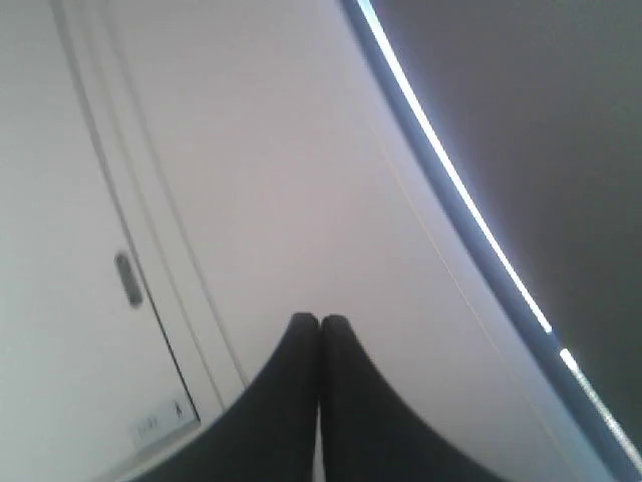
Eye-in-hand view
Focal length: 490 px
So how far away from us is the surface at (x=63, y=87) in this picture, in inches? 31.2
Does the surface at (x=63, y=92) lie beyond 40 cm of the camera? yes
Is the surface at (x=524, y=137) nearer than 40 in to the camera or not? yes
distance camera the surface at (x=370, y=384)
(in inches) 3.5
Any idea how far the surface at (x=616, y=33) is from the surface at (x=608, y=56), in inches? 1.2
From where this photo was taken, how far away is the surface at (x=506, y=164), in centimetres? 80.8
